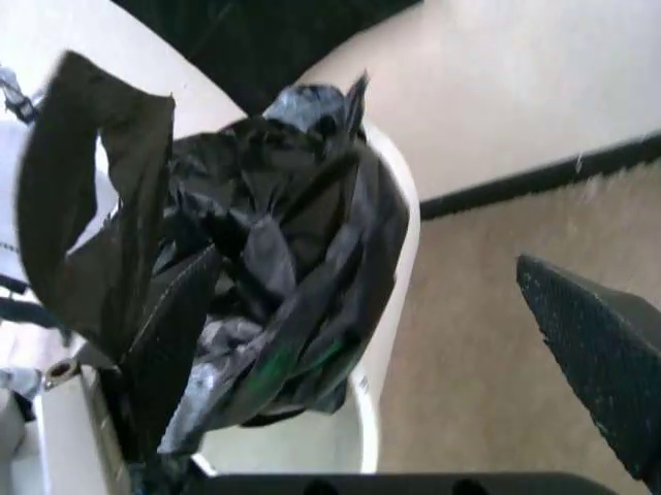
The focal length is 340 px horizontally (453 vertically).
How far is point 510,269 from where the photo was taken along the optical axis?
0.612m

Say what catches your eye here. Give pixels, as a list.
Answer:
- trash bin (404, 270)
- garbage bag (270, 267)

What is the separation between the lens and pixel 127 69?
21.34 inches
